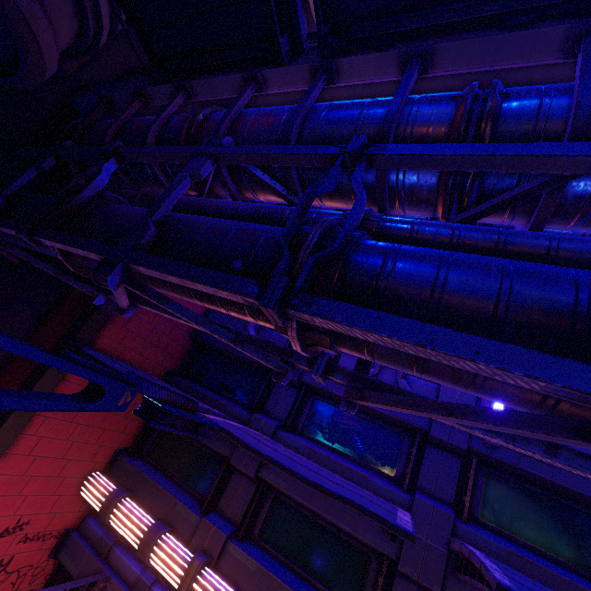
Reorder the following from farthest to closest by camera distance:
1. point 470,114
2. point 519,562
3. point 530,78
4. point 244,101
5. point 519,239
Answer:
point 519,562 → point 244,101 → point 530,78 → point 470,114 → point 519,239

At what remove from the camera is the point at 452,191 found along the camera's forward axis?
4.01 meters

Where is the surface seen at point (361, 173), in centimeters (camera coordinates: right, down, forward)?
(77, -143, 346)

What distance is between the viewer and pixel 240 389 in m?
11.1

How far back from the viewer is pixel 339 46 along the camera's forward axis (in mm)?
4789

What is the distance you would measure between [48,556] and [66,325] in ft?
23.3

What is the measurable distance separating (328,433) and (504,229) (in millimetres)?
7906

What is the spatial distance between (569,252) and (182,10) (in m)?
7.71

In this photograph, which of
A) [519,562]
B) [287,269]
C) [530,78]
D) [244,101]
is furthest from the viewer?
[519,562]

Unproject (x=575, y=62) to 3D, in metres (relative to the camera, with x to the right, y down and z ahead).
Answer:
(3.60, -3.00, 3.80)

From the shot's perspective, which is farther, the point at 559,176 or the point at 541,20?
the point at 541,20

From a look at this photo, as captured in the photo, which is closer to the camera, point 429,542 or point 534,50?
point 534,50

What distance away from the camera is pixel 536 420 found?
6.64ft

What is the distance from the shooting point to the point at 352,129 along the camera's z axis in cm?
436

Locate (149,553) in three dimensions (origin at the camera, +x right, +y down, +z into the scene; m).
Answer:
(-3.89, 6.86, 7.86)

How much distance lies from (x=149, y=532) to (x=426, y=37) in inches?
491

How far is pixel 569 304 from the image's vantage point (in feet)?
7.34

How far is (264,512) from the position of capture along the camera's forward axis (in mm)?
8586

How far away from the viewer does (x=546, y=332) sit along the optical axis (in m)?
2.24

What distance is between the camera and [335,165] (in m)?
3.55

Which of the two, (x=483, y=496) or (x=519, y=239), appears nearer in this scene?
(x=519, y=239)

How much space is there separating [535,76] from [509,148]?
91.1 inches

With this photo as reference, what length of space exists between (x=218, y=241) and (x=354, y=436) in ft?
25.7
